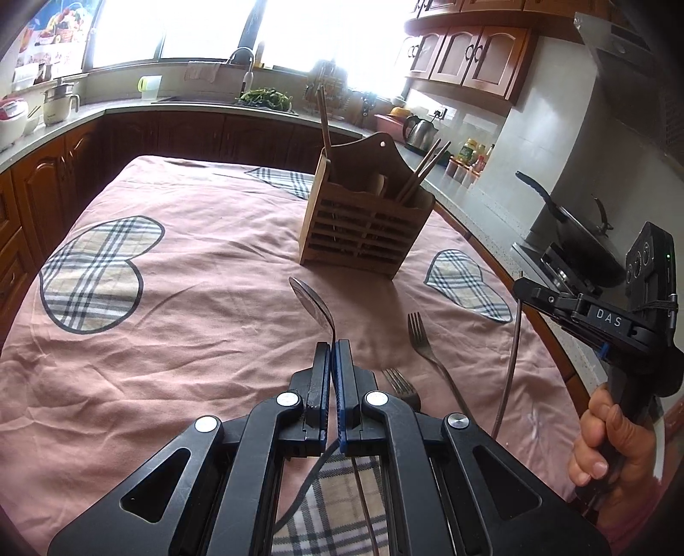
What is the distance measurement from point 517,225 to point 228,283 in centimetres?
94.0

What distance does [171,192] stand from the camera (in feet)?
1.25

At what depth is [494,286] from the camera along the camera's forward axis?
46.4cm

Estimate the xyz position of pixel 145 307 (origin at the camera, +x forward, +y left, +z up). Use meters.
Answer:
(0.211, 0.178, -0.026)

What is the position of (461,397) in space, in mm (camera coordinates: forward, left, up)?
(244, -146, -129)

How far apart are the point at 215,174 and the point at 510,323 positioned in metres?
0.63

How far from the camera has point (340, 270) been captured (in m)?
0.35

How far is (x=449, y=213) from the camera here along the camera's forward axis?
0.71 meters

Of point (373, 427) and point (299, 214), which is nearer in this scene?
point (373, 427)

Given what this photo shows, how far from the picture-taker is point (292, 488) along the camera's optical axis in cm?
14.5

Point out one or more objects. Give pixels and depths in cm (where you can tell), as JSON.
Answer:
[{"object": "slatted wooden utensil holder", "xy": [364, 227], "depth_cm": 31.8}, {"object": "pan", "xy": [573, 240]}, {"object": "metal spoon", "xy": [311, 304]}]

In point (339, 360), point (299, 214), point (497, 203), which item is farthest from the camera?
point (497, 203)

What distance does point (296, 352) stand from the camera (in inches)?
9.40

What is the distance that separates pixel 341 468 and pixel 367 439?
0.465ft

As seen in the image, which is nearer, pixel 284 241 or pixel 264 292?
pixel 264 292

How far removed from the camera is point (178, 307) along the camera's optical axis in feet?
0.74

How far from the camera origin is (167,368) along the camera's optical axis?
179 millimetres

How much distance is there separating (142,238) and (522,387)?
0.55 metres
